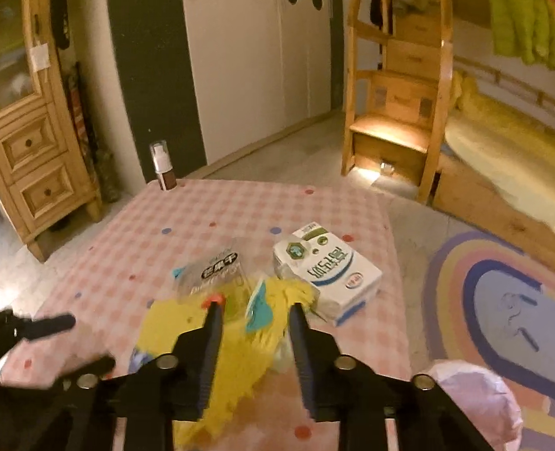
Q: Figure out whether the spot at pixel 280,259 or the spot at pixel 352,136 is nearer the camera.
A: the spot at pixel 280,259
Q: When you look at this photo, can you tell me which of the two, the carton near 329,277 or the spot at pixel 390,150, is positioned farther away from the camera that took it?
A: the spot at pixel 390,150
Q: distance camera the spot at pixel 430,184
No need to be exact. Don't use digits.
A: one hundred twelve centimetres
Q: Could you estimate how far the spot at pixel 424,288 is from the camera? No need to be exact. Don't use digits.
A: seventy-nine centimetres
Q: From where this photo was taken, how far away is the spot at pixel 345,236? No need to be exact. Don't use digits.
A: thirty-six centimetres
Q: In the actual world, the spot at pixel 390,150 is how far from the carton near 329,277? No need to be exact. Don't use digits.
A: one hundred twenty-seven centimetres
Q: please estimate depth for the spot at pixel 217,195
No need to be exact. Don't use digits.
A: forty-five centimetres
